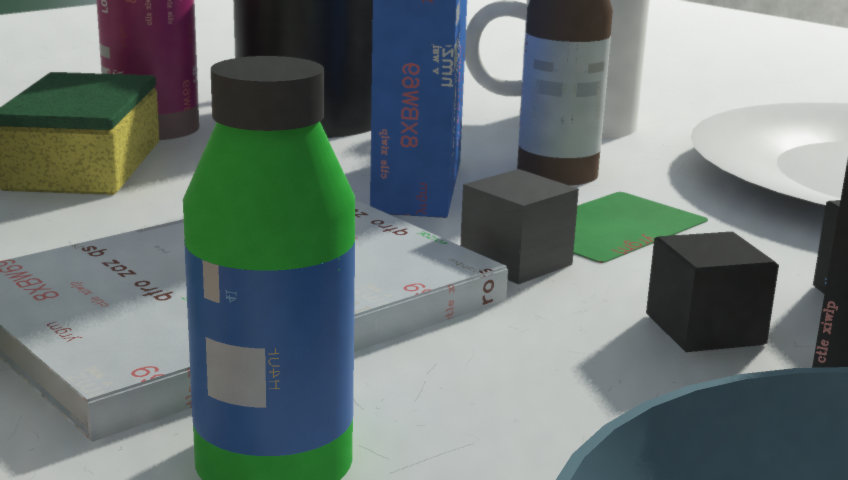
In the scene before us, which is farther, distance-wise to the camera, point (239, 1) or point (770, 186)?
point (239, 1)

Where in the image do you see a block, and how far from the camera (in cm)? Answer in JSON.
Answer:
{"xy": [520, 223], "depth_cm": 47.5}

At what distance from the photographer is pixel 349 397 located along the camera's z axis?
1.113 ft

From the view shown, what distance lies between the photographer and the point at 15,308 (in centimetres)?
41.3

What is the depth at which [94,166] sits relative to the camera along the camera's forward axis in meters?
0.564

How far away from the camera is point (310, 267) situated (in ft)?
1.016

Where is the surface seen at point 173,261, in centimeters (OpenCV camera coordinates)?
(-9.8, 0.8, 45.8)

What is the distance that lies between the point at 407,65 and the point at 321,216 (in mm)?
235

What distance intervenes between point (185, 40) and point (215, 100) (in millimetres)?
364

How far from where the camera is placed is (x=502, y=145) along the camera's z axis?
0.673 metres

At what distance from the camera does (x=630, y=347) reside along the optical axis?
17.00 inches

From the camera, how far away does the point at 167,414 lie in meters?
0.374

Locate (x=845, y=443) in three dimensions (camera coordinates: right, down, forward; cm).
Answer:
(11.3, 5.5, 31.3)

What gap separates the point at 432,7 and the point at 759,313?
19.9 cm

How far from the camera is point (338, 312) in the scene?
32.2 cm

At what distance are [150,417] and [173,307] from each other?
0.188 ft

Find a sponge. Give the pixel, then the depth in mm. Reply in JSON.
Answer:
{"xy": [77, 133], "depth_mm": 559}

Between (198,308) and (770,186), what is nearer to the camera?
(198,308)

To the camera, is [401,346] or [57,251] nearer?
[401,346]
